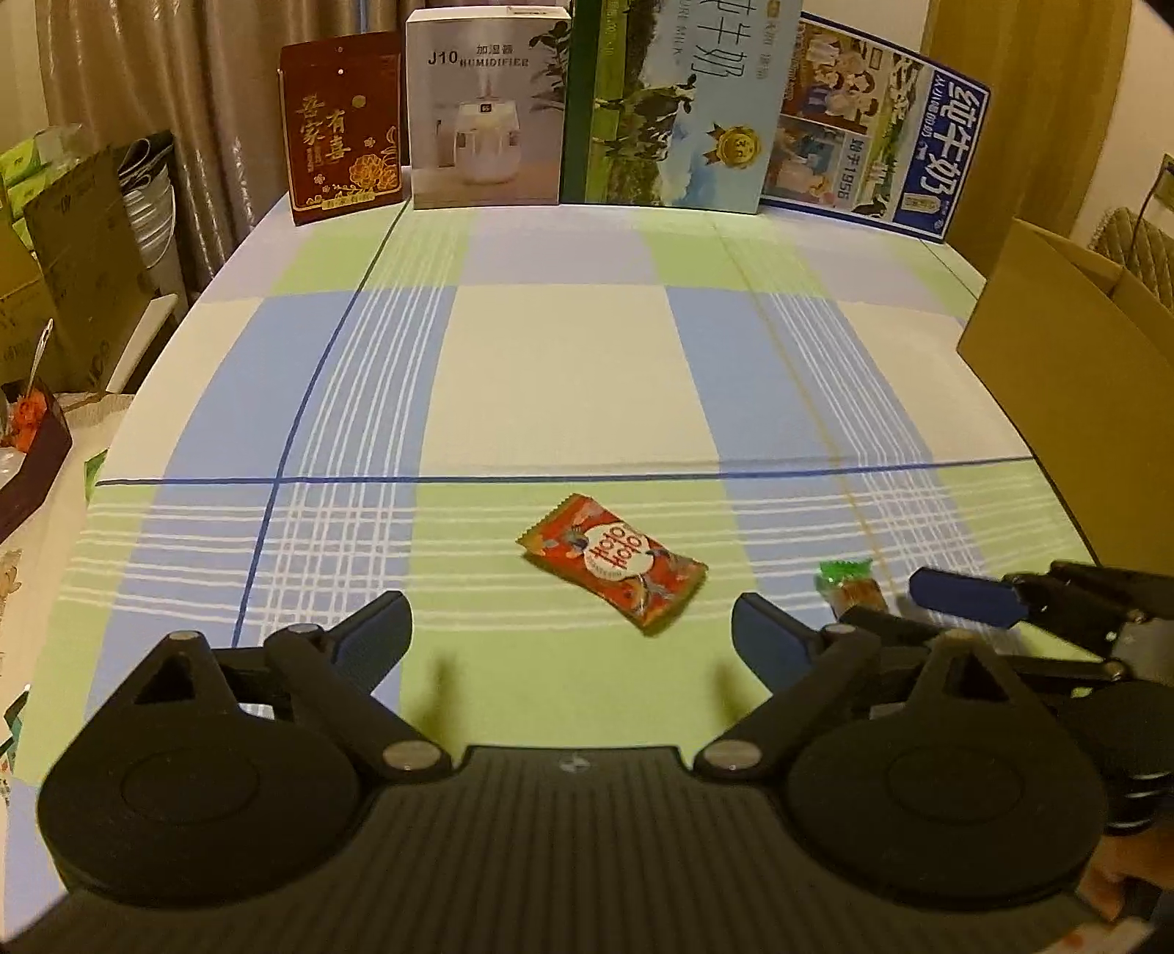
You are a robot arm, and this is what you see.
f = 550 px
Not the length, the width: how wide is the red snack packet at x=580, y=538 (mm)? 30 mm
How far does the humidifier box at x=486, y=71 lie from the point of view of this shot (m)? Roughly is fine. 0.36 m
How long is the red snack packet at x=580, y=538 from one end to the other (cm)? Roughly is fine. 7 cm
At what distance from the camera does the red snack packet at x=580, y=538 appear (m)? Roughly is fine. 0.22 m
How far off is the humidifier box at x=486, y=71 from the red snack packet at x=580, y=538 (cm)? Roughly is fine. 38 cm
